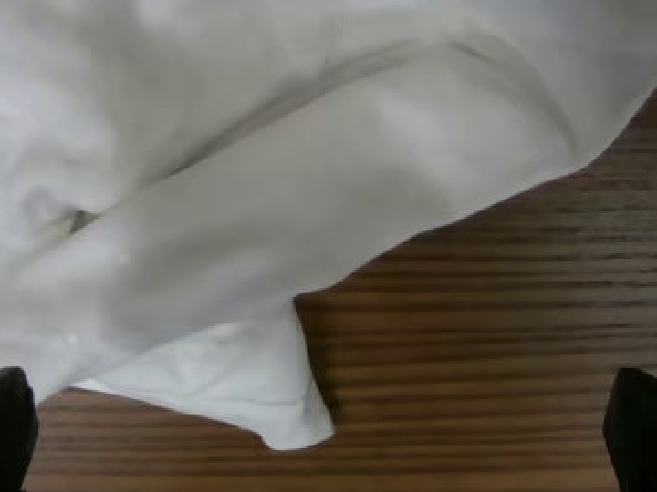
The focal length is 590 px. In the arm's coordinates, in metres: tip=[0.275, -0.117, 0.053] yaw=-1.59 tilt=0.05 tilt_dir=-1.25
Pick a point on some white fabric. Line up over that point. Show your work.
White fabric: at (261, 57)
Going straight down, the gripper lands at: (312, 264)
Offset right in the picture ≈ -0.011 m
Offset up in the picture ≈ 0.042 m
Picture right, in the arm's axes = (cos(yaw), sin(yaw)) = (cos(-1.59), sin(-1.59)) = (-0.019, -1.000)
Picture up, in the arm's axes = (-sin(yaw), cos(yaw)) = (1.000, -0.019)
Move = offset right · picture right + offset up · picture up = -0.011 · (-0.019, -1.000) + 0.042 · (1.000, -0.019) = (0.042, 0.010) m
Goal = tip + move = (0.275, -0.117) + (0.042, 0.010) = (0.317, -0.107) m
Distance to move = √(0.042² + 0.010²) = 0.043 m
Lined up to begin with (within 0.02 m)? 0.043 ≥ 0.02, so no
